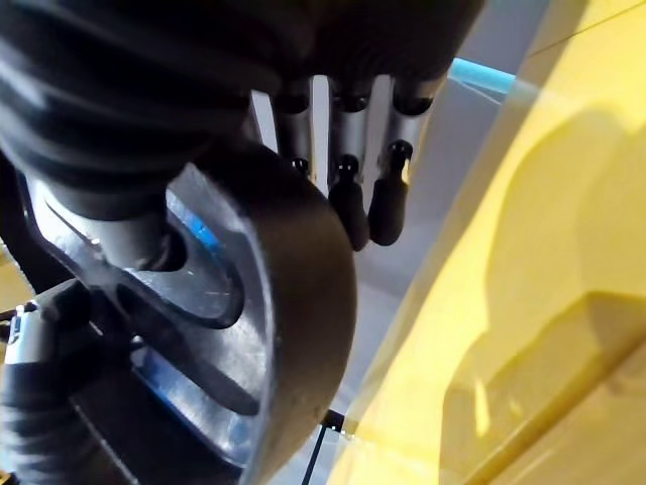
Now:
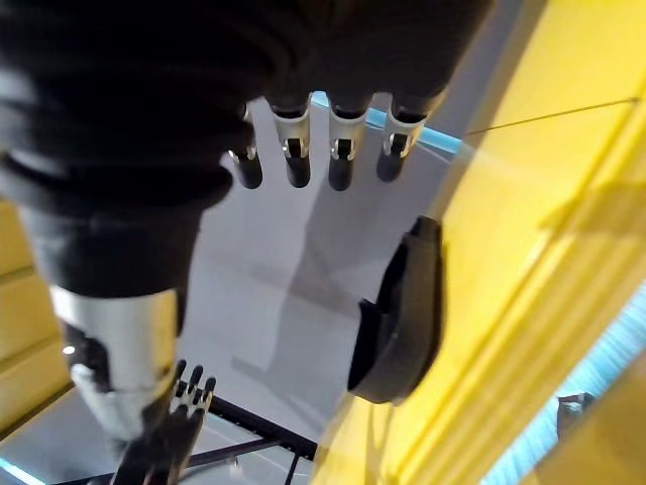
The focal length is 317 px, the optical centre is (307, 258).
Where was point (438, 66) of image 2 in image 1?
on the gripper
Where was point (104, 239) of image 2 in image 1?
on the gripper
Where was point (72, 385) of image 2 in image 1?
hidden
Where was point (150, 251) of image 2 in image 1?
on the gripper
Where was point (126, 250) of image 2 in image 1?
on the gripper
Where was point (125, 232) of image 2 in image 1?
on the gripper
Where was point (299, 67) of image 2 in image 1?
on the gripper
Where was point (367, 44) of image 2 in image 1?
on the gripper
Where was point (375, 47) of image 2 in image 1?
on the gripper
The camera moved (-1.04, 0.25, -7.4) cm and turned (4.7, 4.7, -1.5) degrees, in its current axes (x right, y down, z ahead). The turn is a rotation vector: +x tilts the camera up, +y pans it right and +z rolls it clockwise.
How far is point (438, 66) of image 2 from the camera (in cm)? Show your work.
Match in image 1: it moves with the camera, so can't triangulate
Depth: about 7.1 cm
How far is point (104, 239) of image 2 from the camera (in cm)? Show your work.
Match in image 1: it moves with the camera, so can't triangulate
Depth: about 6.2 cm
